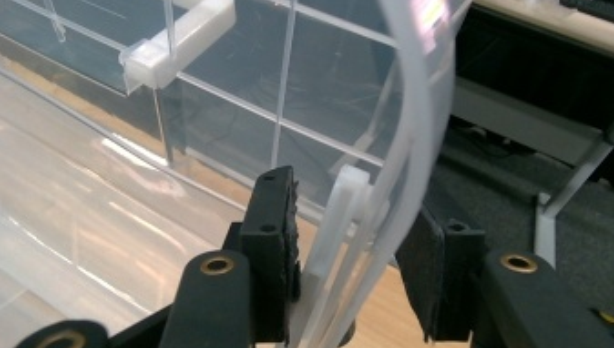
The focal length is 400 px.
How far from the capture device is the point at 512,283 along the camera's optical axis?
0.063m

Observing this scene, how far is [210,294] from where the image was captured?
0.063 m

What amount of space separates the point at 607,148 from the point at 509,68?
0.466 meters

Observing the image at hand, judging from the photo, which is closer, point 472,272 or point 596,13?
point 472,272

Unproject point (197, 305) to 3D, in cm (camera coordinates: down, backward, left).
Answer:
(2.0, -6.0, 1.6)

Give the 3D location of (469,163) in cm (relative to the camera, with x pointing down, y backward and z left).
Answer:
(-4.8, -172.0, -71.1)

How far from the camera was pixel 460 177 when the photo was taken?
1626mm

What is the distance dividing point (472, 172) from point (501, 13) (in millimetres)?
948

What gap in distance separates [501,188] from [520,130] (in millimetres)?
286

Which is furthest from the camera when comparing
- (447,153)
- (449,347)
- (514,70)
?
(447,153)

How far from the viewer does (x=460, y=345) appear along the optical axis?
32.0 cm

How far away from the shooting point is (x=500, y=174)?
170.0 centimetres

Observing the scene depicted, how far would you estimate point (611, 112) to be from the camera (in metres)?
1.319

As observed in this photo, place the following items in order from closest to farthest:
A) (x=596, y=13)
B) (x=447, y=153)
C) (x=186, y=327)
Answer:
1. (x=186, y=327)
2. (x=596, y=13)
3. (x=447, y=153)

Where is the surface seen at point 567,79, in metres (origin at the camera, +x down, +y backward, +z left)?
(-0.344, -1.409, -0.945)

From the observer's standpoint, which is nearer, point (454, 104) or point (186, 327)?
point (186, 327)

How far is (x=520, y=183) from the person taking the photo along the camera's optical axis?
1683mm

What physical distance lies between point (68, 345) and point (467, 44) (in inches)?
68.54

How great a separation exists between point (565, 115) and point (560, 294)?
1600 mm

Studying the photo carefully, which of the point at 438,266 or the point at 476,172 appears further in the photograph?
the point at 476,172

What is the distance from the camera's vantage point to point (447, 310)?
0.075 m

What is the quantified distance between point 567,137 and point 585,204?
47.5 centimetres

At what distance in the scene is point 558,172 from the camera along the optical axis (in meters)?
1.811
